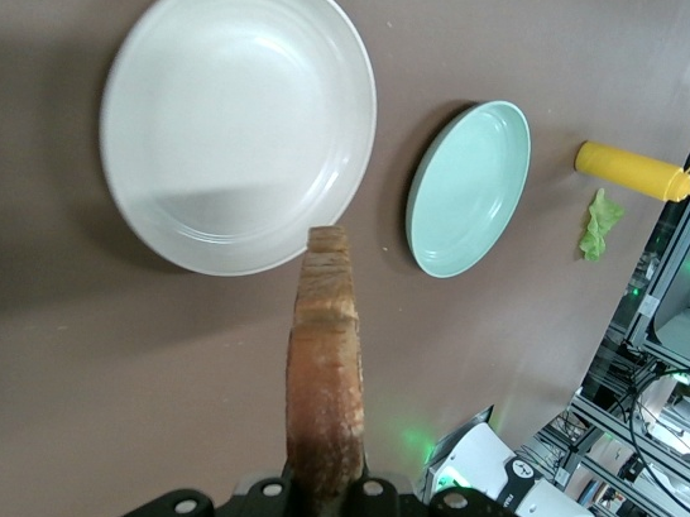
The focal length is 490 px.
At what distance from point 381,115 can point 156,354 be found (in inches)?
10.59

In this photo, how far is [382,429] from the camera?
26.87 inches

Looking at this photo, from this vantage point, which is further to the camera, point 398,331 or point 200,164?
point 398,331

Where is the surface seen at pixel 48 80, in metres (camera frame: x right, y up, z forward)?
(-0.155, 0.093, 0.260)

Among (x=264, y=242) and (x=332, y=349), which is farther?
(x=264, y=242)

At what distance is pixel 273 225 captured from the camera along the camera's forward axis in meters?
0.383

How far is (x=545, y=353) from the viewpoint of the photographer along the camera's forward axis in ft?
3.485

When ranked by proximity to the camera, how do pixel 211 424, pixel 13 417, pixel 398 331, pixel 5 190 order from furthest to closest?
pixel 398 331 > pixel 211 424 > pixel 13 417 > pixel 5 190

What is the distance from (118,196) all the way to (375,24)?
234 millimetres

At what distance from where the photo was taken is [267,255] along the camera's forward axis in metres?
0.383

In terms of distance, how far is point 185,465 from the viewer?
0.448 meters

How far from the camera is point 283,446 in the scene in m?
0.539

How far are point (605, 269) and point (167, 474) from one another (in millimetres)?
1024

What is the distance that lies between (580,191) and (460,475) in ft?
1.749

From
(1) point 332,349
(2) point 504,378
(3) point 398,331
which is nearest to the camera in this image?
(1) point 332,349

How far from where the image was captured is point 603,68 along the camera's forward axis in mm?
669

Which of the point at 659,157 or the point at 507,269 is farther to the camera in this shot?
the point at 659,157

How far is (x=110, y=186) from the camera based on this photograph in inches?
11.23

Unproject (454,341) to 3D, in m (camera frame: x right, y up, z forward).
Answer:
(0.162, -0.124, 0.718)

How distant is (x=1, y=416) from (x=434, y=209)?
1.351 feet

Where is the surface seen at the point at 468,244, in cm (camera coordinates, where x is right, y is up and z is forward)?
(15.1, 1.7, 59.7)

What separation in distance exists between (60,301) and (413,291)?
380mm

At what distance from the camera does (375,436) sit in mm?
680
